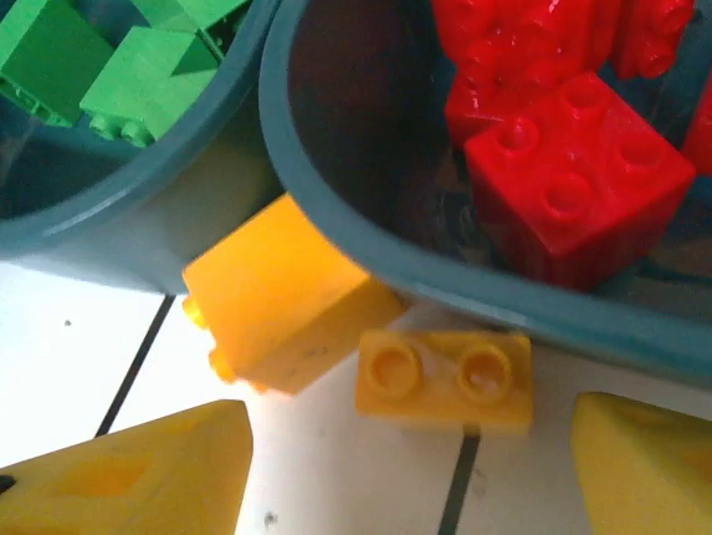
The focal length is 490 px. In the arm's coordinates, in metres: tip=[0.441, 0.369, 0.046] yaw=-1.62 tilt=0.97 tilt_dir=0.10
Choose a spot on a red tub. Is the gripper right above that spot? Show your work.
Red tub: at (373, 237)
Going straight down, the gripper lands at: (408, 423)
Gap right in the image ≈ 0.003 m
Gap up in the image ≈ 0.020 m
Image right, in the arm's axes = (cos(yaw), sin(yaw)) = (cos(-1.62), sin(-1.62)) = (-0.049, -0.999)
Image up, in the arm's axes = (-sin(yaw), cos(yaw)) = (0.999, -0.049)
Move = gap right × image right + gap up × image up = 0.003 × (-0.049, -0.999) + 0.020 × (0.999, -0.049) = (0.020, -0.004) m
New position = tip + move = (0.441, 0.369) + (0.020, -0.004) = (0.461, 0.365) m
Length of the move = √(0.020² + (-0.004)²) = 0.02040 m
Lined up (within 0.02 m)? 0.02040 ≥ 0.02, so no
